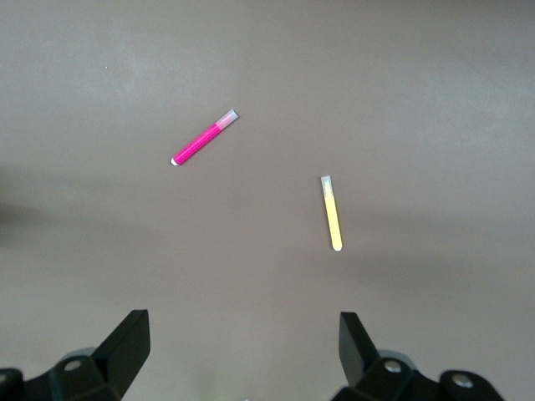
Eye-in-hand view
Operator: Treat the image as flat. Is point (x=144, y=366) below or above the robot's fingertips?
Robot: Below
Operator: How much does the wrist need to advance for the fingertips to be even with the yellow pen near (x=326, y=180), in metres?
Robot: 0.388
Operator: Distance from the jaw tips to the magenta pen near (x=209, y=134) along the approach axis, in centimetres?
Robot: 37.8
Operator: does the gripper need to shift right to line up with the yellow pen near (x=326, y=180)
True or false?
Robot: True
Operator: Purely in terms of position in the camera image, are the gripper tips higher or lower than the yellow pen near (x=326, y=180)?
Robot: Lower
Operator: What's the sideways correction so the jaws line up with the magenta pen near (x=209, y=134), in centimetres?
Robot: 8.3 left
